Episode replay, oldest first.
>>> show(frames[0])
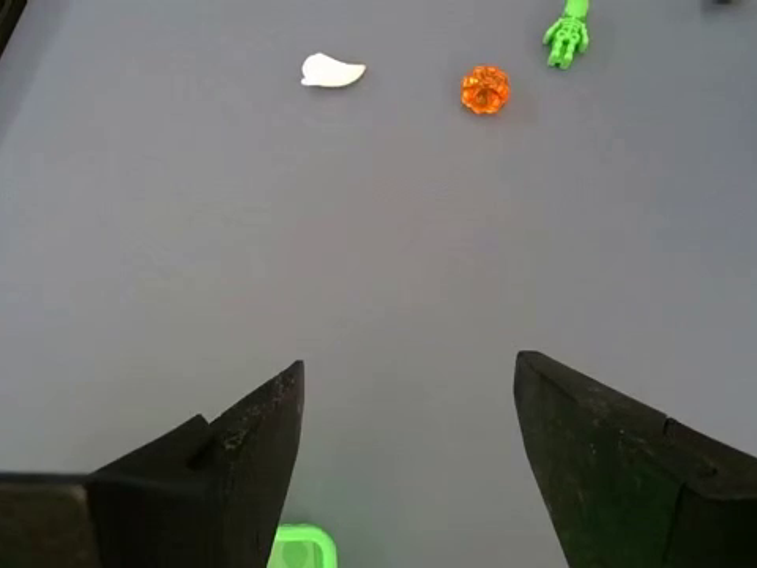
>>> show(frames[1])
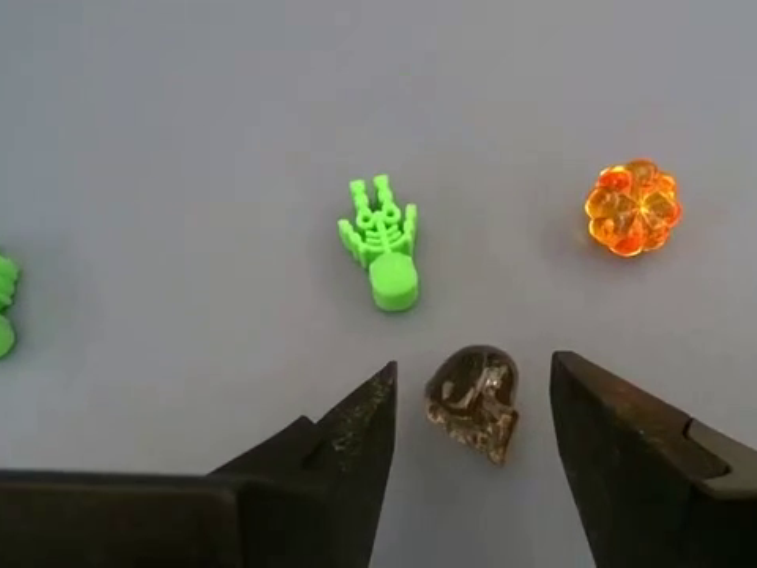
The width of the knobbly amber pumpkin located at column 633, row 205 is 22 mm.
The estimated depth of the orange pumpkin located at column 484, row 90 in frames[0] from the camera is 253 mm.
